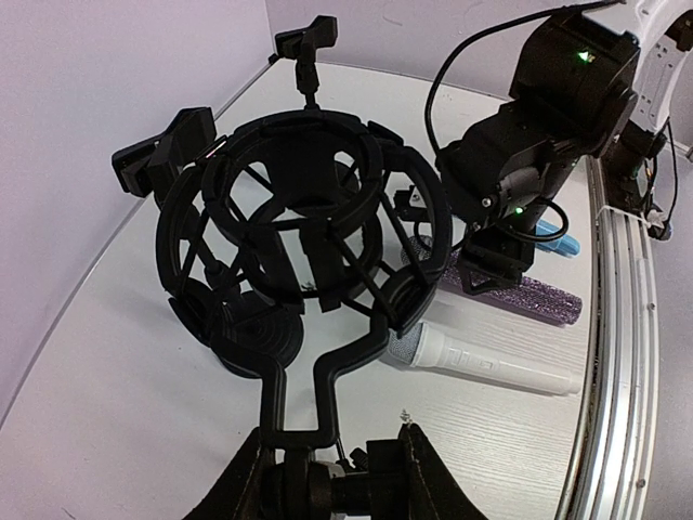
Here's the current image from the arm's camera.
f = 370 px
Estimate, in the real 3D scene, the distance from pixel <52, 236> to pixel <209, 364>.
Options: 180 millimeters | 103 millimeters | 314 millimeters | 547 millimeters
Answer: 314 millimeters
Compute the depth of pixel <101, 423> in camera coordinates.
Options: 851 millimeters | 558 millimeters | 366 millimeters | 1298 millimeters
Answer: 366 millimeters
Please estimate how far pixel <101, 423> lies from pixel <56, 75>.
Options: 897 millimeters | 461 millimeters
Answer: 461 millimeters
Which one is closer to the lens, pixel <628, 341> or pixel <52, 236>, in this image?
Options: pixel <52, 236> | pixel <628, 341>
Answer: pixel <628, 341>
